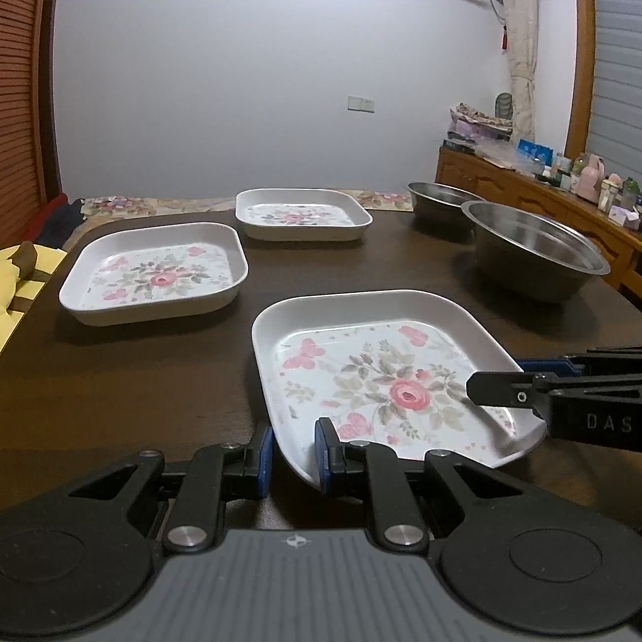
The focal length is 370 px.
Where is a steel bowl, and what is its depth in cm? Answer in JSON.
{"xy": [532, 255], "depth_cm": 25.8}
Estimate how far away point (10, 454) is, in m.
0.15
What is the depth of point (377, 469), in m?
0.09
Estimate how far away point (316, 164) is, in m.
2.10
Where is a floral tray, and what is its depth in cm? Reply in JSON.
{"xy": [269, 215], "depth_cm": 43.9}
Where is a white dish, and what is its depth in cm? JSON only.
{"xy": [384, 364], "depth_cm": 21.3}
